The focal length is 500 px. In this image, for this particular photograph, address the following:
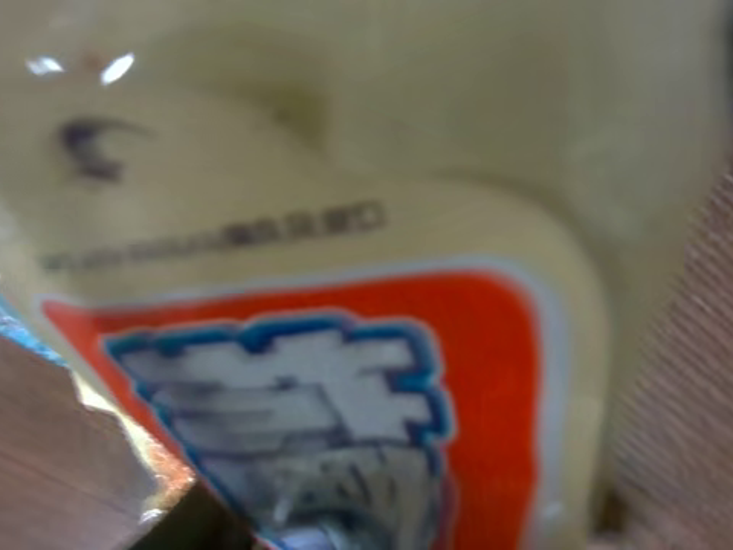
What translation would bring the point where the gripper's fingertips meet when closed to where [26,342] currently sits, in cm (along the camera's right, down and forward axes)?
(-6.9, -2.0, 0.9)

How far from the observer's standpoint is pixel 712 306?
0.09m

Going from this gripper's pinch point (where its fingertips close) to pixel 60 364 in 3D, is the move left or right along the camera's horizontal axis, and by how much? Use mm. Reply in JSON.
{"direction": "left", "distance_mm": 63}

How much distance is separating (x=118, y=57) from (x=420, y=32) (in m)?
0.04

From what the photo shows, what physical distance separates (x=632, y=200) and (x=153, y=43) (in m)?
0.08

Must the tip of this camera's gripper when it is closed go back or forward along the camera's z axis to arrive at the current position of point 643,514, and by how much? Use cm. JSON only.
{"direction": "forward", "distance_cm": 2.9}

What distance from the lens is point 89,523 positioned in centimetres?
13.9

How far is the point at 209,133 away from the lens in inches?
2.97

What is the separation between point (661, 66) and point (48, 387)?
0.441 feet

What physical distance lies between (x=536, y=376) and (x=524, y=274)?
0.02 m

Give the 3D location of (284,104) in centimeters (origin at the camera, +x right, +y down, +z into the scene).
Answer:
(-1.2, -2.5, 7.3)

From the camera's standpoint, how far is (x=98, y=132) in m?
0.08

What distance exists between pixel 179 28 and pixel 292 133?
0.02 meters

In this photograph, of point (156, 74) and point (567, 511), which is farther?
point (567, 511)

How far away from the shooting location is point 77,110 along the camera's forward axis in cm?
7.5

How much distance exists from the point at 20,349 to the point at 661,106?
0.13 meters

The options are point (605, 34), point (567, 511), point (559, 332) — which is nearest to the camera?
point (605, 34)

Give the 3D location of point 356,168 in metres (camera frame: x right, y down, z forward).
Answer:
(-0.002, -0.017, 0.078)

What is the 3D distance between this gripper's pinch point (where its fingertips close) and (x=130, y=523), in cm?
8.4

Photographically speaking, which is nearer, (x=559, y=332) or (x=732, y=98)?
(x=732, y=98)

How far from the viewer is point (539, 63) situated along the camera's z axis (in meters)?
0.07

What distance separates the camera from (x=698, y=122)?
0.246 feet

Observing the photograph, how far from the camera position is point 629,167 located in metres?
0.08

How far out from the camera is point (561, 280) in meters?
0.09

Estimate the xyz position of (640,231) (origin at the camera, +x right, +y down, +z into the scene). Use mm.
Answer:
(45, -7, 84)

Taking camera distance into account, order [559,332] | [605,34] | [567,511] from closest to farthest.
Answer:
1. [605,34]
2. [559,332]
3. [567,511]
